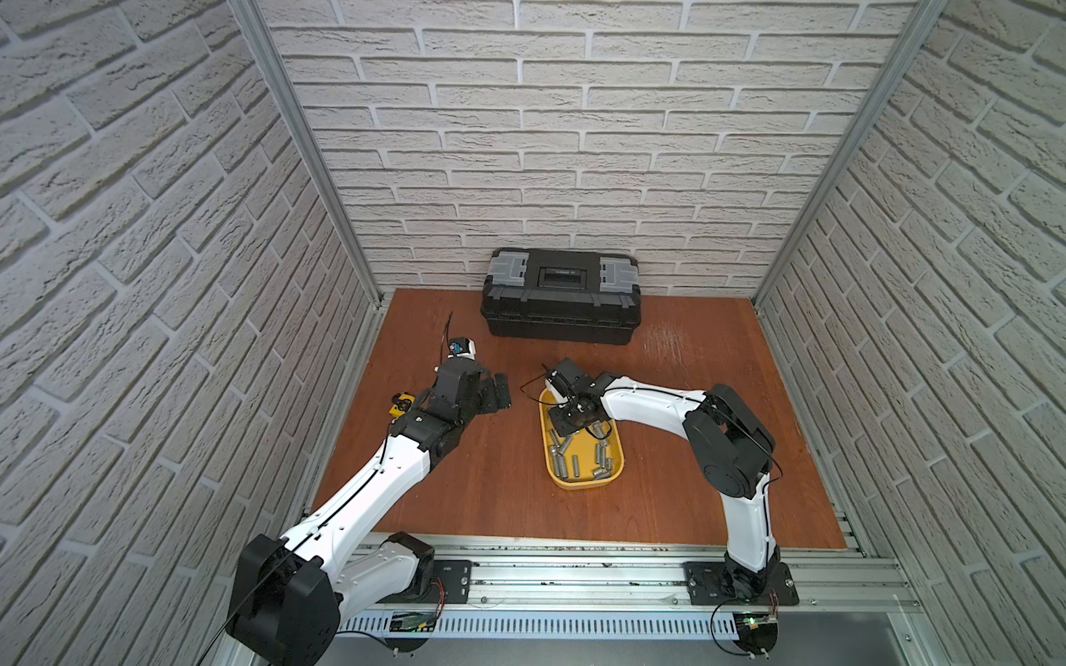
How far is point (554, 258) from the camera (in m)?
1.09
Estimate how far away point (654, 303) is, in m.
1.23
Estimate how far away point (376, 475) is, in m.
0.50
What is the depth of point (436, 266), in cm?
118.5
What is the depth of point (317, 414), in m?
0.98
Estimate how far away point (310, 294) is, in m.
0.93
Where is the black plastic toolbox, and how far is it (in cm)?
(536, 294), 100.5 cm
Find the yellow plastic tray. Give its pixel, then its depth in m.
(576, 459), 0.905 m
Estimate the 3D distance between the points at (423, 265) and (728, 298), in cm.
93.5
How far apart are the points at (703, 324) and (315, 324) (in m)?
1.04
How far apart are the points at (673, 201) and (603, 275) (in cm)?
25.7
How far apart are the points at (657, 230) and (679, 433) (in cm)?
68.4
